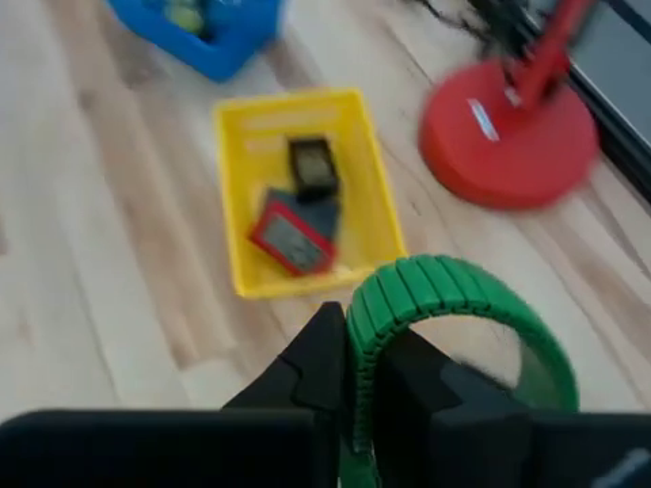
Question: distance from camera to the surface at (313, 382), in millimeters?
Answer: 66 millimeters.

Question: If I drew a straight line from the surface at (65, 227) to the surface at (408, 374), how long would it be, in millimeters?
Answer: 355 millimeters.

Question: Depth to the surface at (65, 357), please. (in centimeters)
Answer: 30.5 centimeters.

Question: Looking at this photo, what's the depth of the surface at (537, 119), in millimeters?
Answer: 374 millimeters.

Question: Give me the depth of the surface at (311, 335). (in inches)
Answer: 3.4 inches.

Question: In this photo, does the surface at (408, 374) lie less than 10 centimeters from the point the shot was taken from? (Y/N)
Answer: Y.

